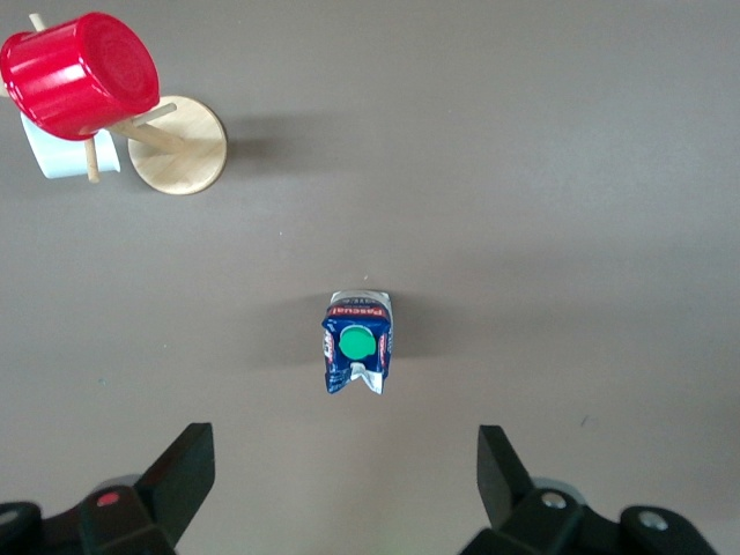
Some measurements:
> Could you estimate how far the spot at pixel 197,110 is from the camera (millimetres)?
roughly 573 mm
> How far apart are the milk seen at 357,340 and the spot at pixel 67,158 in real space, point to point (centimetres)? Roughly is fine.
roughly 32 cm
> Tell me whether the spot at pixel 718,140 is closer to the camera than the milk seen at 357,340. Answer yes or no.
no
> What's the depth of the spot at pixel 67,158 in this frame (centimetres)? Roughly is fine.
roughly 42 cm
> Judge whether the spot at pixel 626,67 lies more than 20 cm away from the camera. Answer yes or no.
yes
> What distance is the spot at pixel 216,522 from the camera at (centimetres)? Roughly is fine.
roughly 67 cm
